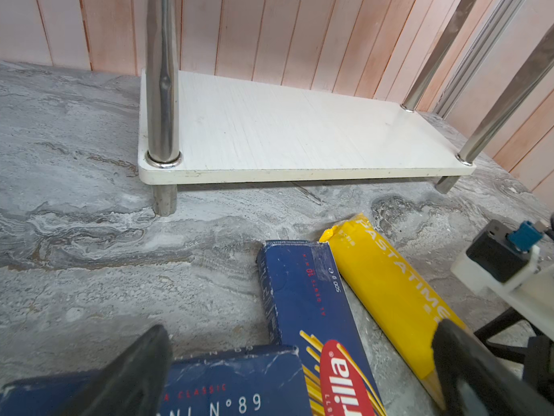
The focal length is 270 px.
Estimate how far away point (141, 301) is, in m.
0.22
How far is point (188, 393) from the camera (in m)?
0.13
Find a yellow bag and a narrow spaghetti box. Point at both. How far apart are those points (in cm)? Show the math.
Yellow bag: at (403, 304), depth ≈ 25.3 cm
Narrow spaghetti box: at (310, 318), depth ≈ 21.0 cm
Difference in the image plane ≈ 9.0 cm
Depth difference = 25.3 - 21.0 = 4.3 cm
Distance = sqrt(difference in the image plane^2 + depth difference^2) = sqrt(9.0^2 + 4.3^2) = 10.0 cm
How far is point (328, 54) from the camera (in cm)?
61.3
